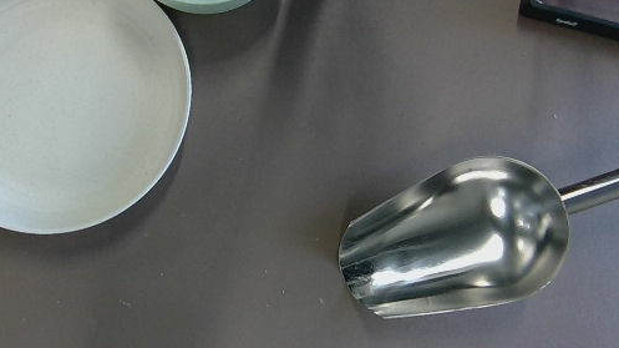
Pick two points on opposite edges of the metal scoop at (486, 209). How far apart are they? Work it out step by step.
Physical span ≈ 9.8 cm
Opposite edges: (479, 157), (499, 303)
Apparent span = √((499 − 479)² + (303 − 157)²) = 147 px
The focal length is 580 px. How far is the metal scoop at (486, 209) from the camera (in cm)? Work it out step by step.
Depth = focal length × physical span / apparent span = 580 × 9.8 / 147 = 38.7 cm
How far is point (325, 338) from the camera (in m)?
0.406
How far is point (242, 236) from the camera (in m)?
0.419
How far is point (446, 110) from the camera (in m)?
0.437
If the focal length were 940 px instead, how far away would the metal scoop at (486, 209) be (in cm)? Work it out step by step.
Depth = focal length × physical span / apparent span = 940 × 9.8 / 147 = 62.7 cm
